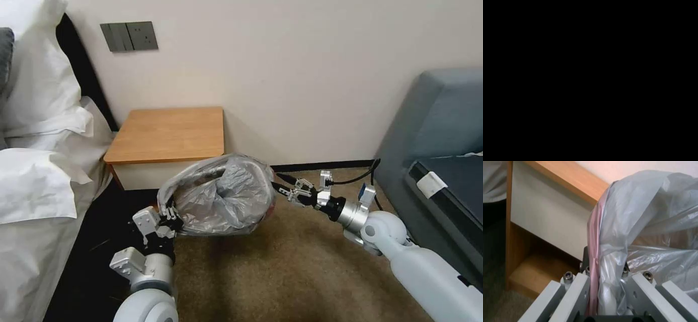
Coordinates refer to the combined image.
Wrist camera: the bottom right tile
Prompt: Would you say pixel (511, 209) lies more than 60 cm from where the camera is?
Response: nope

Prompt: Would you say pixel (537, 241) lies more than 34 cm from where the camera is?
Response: yep

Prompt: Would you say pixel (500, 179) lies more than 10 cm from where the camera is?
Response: yep

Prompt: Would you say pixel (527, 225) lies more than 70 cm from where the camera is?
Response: nope

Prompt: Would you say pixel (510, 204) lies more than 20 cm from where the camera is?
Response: yep

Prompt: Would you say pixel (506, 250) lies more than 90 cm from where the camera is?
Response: nope

